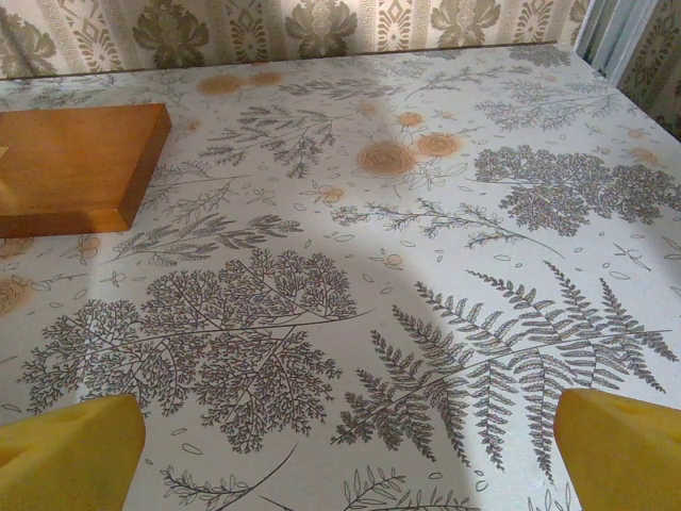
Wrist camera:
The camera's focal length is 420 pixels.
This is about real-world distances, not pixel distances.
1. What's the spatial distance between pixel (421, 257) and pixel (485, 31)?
My estimate is 32 cm.
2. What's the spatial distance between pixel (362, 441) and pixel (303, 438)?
My estimate is 2 cm.
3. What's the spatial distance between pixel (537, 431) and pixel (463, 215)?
My estimate is 13 cm.
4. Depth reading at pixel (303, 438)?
It's about 17 cm away.
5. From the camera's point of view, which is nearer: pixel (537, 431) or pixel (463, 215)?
Pixel (537, 431) is the nearer one.
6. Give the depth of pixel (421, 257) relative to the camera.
23 cm.
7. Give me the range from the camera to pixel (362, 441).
Depth: 16 cm.
